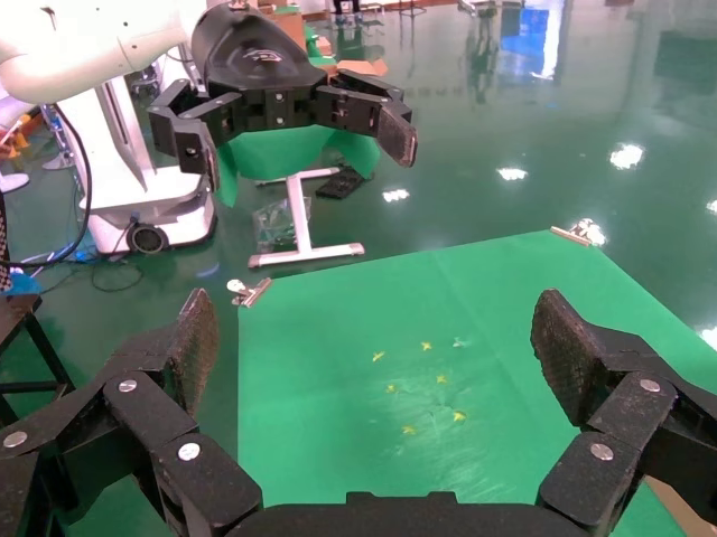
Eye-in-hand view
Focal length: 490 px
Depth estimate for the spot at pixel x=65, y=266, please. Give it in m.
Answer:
2.360 m
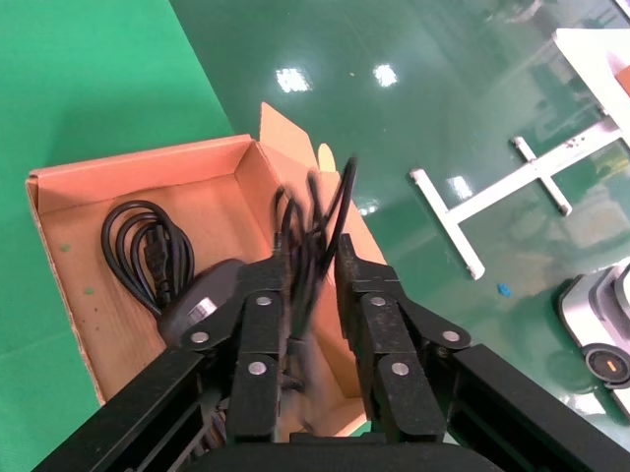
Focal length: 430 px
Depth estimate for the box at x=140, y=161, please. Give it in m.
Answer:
0.292 m
